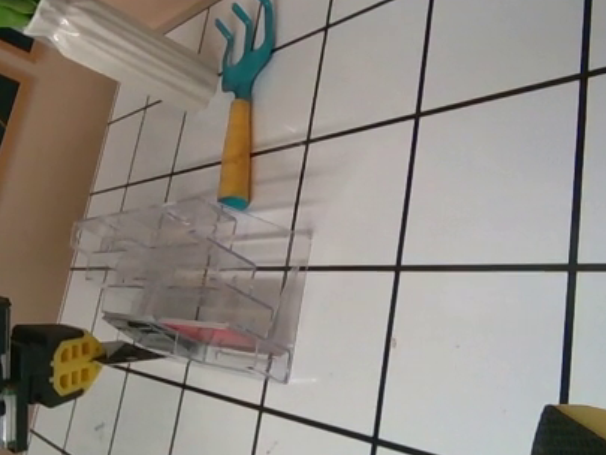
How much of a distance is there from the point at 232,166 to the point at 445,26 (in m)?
0.195

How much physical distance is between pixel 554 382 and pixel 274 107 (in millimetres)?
312

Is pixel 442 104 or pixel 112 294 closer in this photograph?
pixel 442 104

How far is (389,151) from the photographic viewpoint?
396 mm

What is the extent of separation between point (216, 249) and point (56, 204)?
0.388 m

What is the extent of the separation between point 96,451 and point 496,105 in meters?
0.470

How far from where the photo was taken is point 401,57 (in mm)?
411

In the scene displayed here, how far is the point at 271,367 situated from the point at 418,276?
13.0 cm

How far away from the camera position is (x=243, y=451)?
0.413m

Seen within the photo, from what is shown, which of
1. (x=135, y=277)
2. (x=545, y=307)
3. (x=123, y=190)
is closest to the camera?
(x=545, y=307)

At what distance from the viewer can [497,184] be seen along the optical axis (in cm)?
33.3

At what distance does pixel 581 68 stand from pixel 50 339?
14.23 inches

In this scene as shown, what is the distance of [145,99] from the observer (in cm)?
70.5

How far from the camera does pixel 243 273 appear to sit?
46.9 cm

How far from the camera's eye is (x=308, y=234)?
428 mm

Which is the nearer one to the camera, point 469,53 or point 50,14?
point 469,53

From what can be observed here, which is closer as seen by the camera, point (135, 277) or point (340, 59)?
point (340, 59)

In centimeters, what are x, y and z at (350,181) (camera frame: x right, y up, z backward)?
(3.2, 3.1, -41.3)

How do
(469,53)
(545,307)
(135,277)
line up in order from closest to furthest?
(545,307) < (469,53) < (135,277)

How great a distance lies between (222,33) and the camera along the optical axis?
0.608m

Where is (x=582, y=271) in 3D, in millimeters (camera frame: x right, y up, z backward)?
(128, -20, -288)

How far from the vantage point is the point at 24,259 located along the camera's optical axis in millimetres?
750

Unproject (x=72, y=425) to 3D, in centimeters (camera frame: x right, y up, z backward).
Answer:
(-24.6, -21.2, -60.7)
